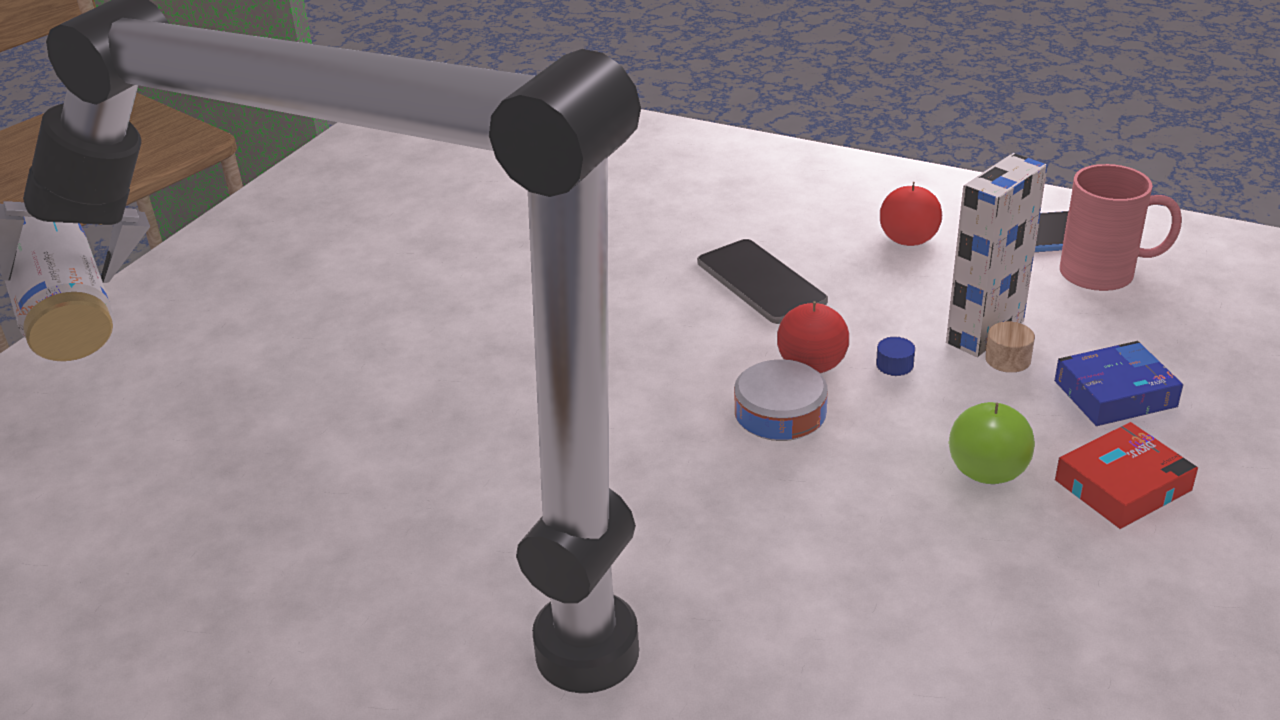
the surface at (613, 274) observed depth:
1.46 metres
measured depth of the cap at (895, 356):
1.29 metres
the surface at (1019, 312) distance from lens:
1.34 metres
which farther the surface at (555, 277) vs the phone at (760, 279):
The phone at (760, 279)
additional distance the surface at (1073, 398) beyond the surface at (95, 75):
0.29 metres
